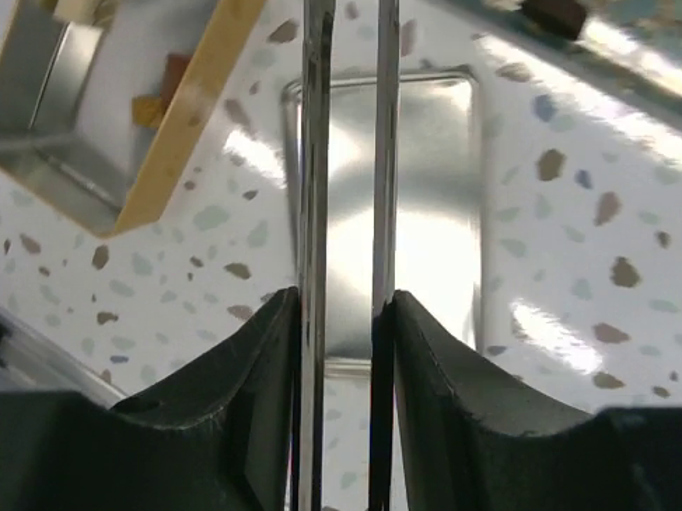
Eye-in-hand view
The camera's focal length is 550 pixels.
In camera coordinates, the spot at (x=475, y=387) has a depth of 8.3 cm.
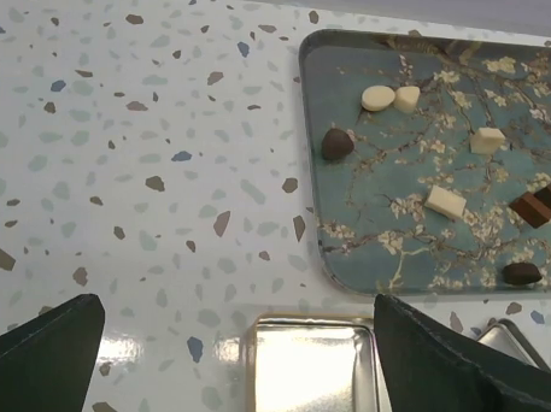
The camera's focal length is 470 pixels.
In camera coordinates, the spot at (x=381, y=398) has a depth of 39.6 cm.
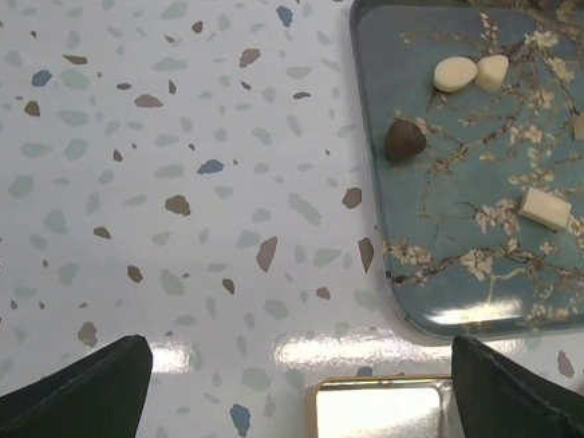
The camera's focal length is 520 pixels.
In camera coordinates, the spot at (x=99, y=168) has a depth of 39.0 cm.
